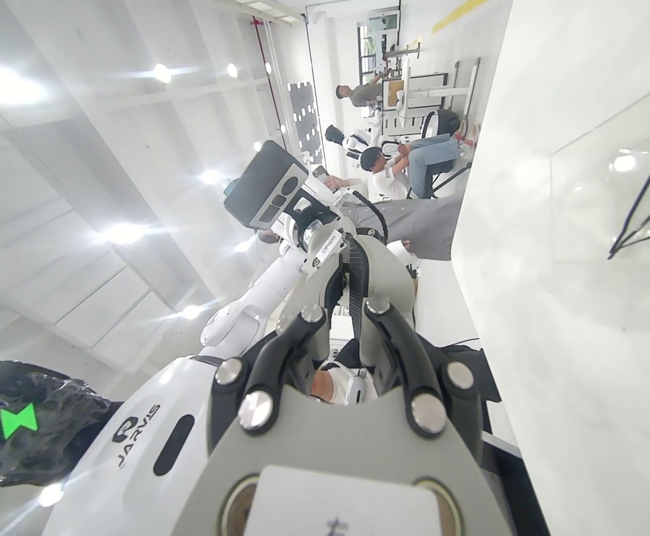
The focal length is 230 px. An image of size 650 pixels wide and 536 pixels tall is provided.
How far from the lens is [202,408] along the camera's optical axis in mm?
378

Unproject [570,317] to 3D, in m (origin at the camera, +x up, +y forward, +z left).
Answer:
(-0.063, 0.212, -0.211)

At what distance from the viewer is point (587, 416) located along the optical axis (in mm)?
190

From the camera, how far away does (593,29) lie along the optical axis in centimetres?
19.5

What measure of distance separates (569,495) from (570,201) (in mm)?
270

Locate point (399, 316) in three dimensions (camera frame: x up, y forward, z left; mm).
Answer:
(-25, 85, -21)

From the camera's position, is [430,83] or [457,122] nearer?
[457,122]

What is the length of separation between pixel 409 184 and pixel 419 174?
20.6 centimetres

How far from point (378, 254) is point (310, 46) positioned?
6.425 m

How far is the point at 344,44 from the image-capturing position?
475.4 cm

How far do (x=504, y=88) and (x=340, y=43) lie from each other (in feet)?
19.813

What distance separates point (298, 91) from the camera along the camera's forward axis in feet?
16.770

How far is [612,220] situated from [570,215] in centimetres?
4.2

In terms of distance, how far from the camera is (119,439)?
12.87 inches

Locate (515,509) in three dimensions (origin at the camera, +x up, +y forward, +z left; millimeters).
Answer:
(-483, 418, -319)

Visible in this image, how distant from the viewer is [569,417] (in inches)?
8.20

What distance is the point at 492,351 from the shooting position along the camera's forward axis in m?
0.351

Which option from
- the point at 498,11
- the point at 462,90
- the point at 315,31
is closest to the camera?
the point at 498,11

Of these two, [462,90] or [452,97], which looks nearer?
[462,90]

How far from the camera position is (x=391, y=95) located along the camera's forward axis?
269.9cm

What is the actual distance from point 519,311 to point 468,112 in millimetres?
2703

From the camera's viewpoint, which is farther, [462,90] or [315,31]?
[315,31]

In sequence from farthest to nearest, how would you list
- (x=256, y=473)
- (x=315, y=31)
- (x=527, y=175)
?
(x=315, y=31) > (x=527, y=175) > (x=256, y=473)
